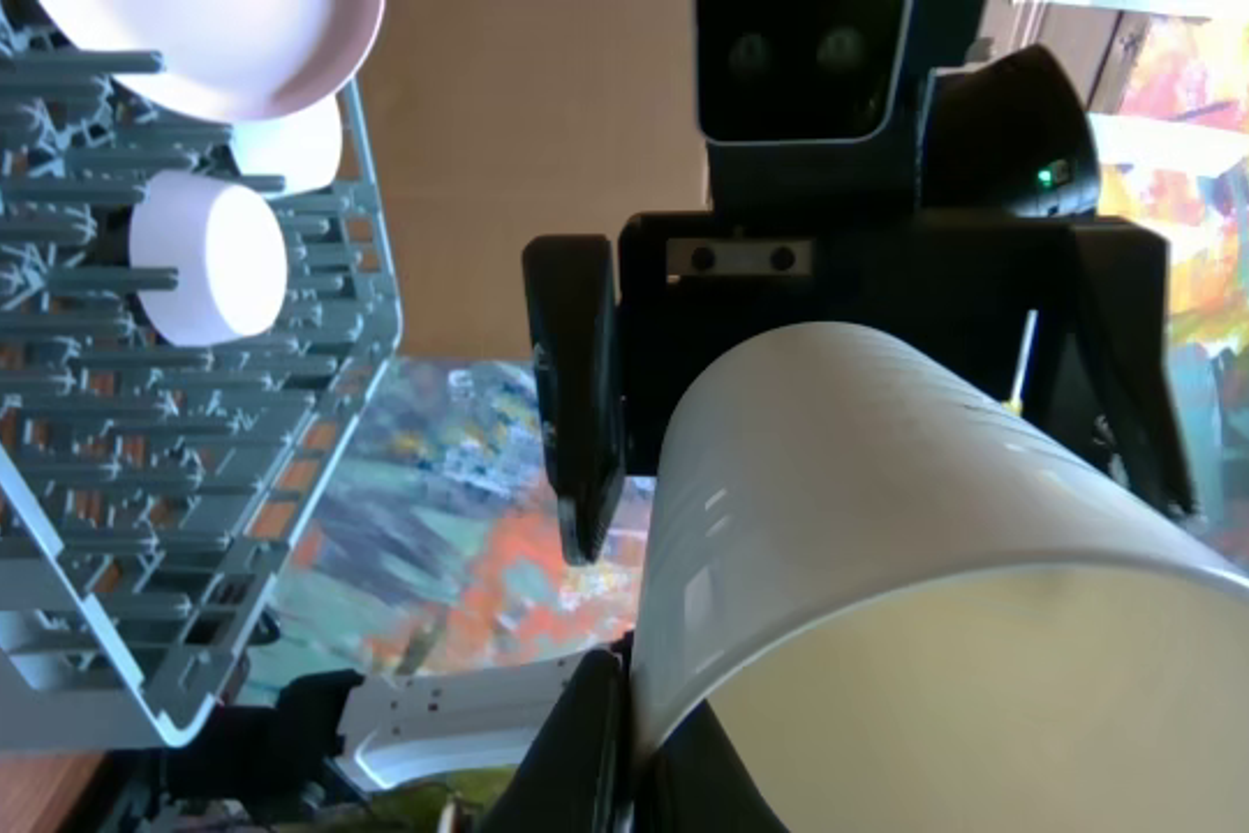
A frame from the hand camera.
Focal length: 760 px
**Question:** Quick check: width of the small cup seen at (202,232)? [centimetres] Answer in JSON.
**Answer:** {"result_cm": 9.7}

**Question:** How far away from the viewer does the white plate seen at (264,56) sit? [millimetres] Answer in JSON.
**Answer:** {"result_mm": 454}

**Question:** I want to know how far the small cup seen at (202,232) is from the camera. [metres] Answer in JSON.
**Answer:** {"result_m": 0.451}

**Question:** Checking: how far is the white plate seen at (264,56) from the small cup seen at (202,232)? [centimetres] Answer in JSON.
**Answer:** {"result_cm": 11.4}

